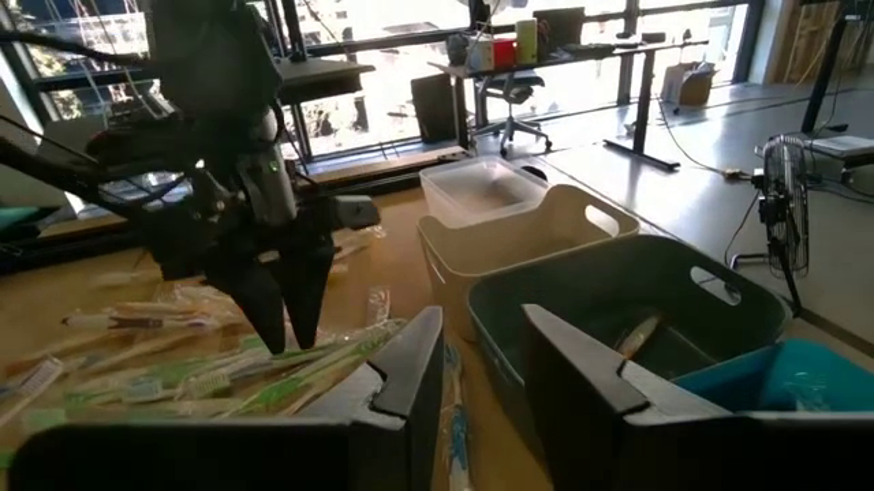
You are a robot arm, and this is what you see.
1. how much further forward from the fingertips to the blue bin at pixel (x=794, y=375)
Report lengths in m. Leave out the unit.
0.147
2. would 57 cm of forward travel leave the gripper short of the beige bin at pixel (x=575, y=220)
no
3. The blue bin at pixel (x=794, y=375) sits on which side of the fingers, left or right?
right
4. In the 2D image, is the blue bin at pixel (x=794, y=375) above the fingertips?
no
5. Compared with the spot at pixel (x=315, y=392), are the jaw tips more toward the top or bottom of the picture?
top
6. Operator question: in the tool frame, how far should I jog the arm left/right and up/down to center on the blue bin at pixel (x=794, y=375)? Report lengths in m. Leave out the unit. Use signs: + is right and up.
(0.220, -0.127)
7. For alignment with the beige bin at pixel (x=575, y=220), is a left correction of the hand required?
no
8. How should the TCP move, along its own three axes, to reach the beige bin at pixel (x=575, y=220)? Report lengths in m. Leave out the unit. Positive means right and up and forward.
(0.139, -0.097, 0.396)
